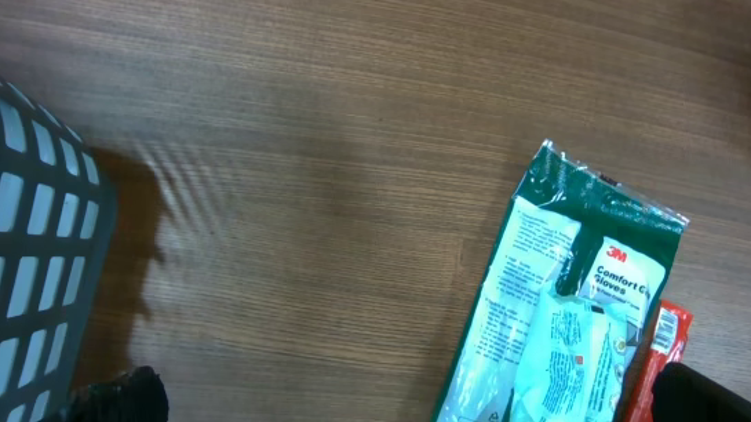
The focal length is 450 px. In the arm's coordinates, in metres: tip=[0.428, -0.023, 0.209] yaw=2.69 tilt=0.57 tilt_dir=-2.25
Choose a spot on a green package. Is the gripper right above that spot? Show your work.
Green package: at (589, 237)
Going straight down, the gripper lands at: (373, 312)
Error right in the image: about 0.155 m
Error up in the image: about 0.055 m
Image right, in the arm's axes = (cos(yaw), sin(yaw)) = (cos(2.69), sin(2.69)) = (-0.900, 0.436)
Image up, in the arm's axes = (-sin(yaw), cos(yaw)) = (-0.436, -0.900)
Move = error right * image right + error up * image up = 0.155 * (-0.900, 0.436) + 0.055 * (-0.436, -0.900) = (-0.163, 0.018) m
Goal = tip + move = (0.428, -0.023) + (-0.163, 0.018) = (0.265, -0.005) m
Distance to move = sqrt((-0.163)^2 + 0.018^2) = 0.164 m
Lined up (within 0.02 m)? 0.164 >= 0.02, so no
